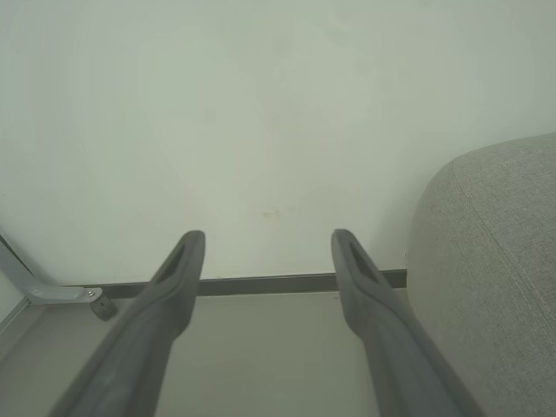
> I'm trying to tell which is farther from the camera, the surface at (179,46) or the surface at (129,281). Reply in plain English.
The surface at (129,281), it's more distant.
> For this image, is the surface at (162,4) less than 60 centimetres away from the camera? (yes/no)
Yes.
> What's the spatial distance between the surface at (162,4) and the surface at (210,323)? Roughly is fine. Reply in plain English.
The distance is about 56 centimetres.
> Work out how far the surface at (323,210) is from the camera's viewpoint. Roughly is fine. Reply in plain English.
It's roughly 56 centimetres from the lens.
> What's the camera depth reading for the surface at (331,195)? Roughly is fine. Reply in plain English.
54 centimetres from the camera.
> Which is farther from the spot the photo was taken from, the surface at (210,323) or the surface at (129,102)? Reply in plain English.
The surface at (210,323) sits farther back.
